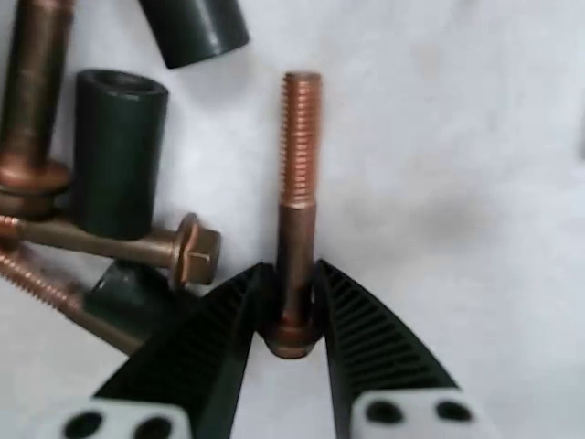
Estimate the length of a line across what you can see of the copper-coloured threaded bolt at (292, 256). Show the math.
Actual span ≈ 8.0 cm
Endpoints: (290, 358), (298, 72)
Span in pixels = √((298 - 290)² + (358 - 72)²) = 286 px
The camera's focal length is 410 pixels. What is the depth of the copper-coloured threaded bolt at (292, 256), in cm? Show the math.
Distance = focal length · actual span / span in pixels = 410 · 8.0 / 286 = 11.5 cm
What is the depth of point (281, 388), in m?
0.151
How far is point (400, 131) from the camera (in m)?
0.109
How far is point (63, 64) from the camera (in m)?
0.096
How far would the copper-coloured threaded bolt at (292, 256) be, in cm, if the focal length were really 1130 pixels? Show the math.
Distance = focal length · actual span / span in pixels = 1130 · 8.0 / 286 = 31.6 cm
